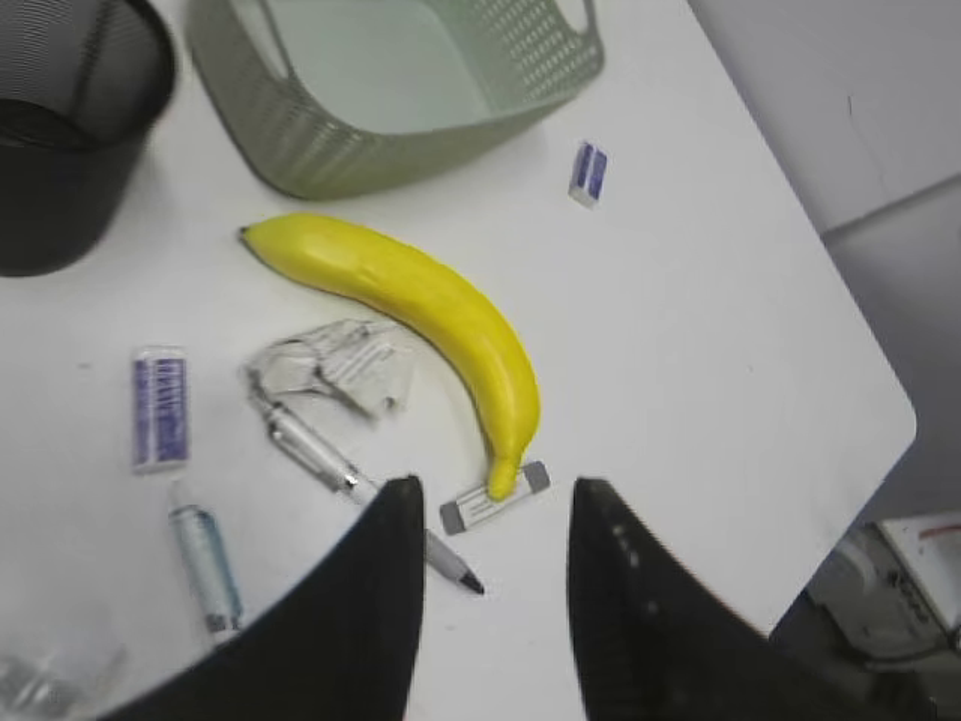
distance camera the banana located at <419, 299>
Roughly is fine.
Approx. 372 mm
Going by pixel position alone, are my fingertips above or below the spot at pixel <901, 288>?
Below
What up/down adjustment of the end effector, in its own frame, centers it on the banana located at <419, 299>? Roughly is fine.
42 mm down
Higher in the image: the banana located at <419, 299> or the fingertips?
The banana located at <419, 299>
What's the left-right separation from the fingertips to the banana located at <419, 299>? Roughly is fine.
35 mm left
